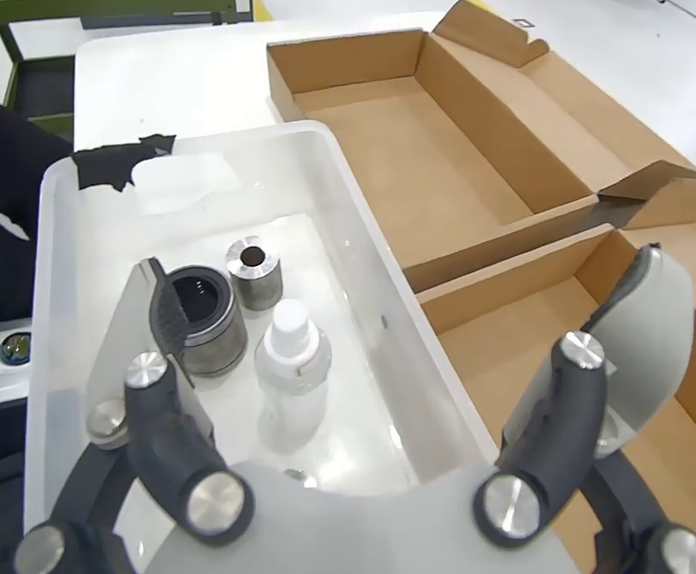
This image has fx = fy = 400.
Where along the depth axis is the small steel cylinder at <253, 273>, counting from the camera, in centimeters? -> 28.9
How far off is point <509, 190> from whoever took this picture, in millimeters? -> 410
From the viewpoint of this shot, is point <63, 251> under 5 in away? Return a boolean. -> False
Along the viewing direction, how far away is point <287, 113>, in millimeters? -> 417
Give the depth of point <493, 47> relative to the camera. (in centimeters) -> 50.9
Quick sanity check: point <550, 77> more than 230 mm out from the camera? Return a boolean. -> True
